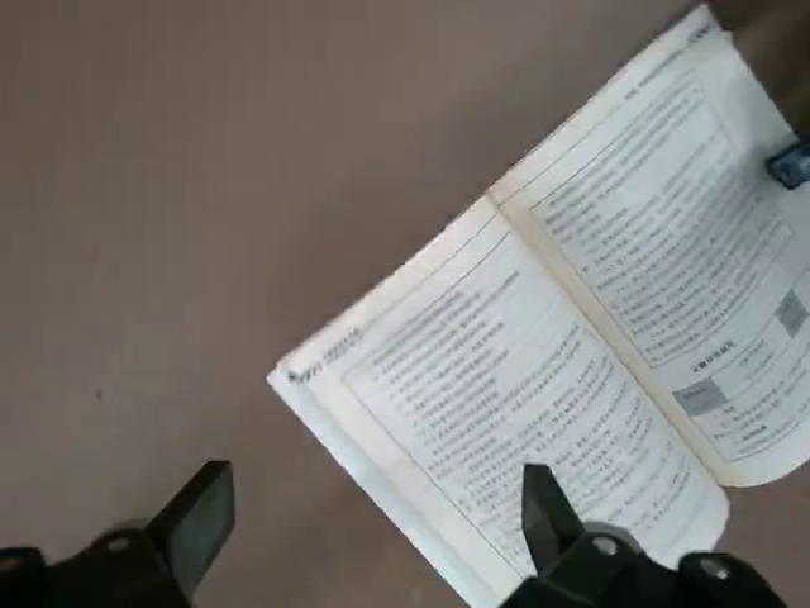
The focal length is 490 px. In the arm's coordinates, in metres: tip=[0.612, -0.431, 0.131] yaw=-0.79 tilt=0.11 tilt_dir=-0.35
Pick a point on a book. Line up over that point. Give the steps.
Book: pixel (600, 326)
Going straight down, the gripper lands at: (375, 392)
Error right in the image: about 0.129 m
Error up in the image: about 0.031 m
Image right, in the arm's axes = (cos(yaw), sin(yaw)) = (cos(-0.79), sin(-0.79)) = (0.704, -0.710)
Image up, in the arm's axes = (-sin(yaw), cos(yaw)) = (0.710, 0.704)
Move = error right * image right + error up * image up = 0.129 * (0.704, -0.710) + 0.031 * (0.710, 0.704) = (0.113, -0.070) m
Goal = tip + move = (0.612, -0.431) + (0.113, -0.070) = (0.725, -0.501) m
Distance to move = sqrt(0.113^2 + (-0.070)^2) = 0.133 m
Lined up before moving (within 0.02 m)? 0.133 >= 0.02, so no
